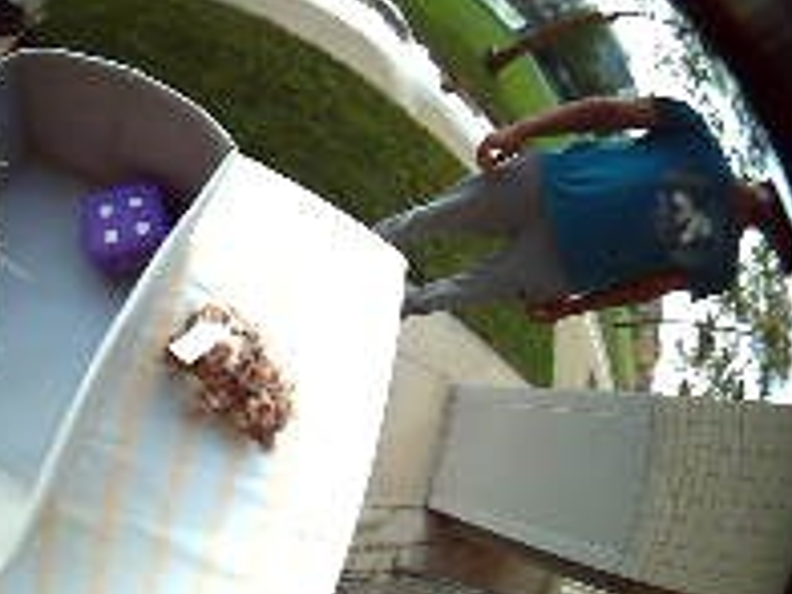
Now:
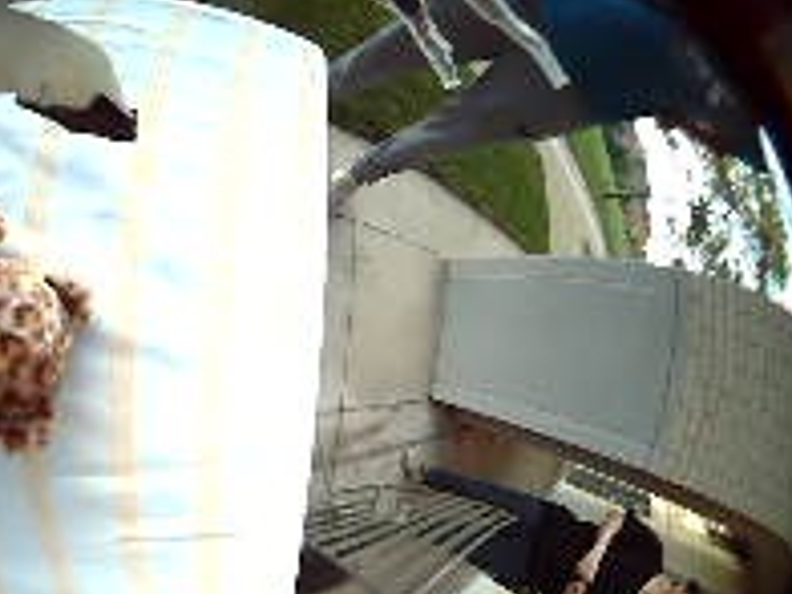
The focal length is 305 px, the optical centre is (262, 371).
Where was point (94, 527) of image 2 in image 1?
[249, 512]
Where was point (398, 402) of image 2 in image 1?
[397, 505]
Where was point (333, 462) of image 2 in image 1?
hidden
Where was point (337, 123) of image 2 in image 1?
hidden
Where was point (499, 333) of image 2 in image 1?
[494, 452]
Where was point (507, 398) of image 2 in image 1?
[496, 510]
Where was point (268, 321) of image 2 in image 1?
[358, 415]
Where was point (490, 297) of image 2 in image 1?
[490, 420]
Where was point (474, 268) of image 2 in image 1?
[478, 394]
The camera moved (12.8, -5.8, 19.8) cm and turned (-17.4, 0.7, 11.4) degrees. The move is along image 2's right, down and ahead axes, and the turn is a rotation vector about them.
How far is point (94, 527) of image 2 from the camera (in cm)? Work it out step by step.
Match in image 1: (249, 512)
Lens distortion: too large to triangulate
Depth ≈ 19.8 cm
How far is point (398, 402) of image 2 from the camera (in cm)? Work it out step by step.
Match in image 1: (397, 505)
Lens distortion: too large to triangulate
Depth ≈ 145.9 cm
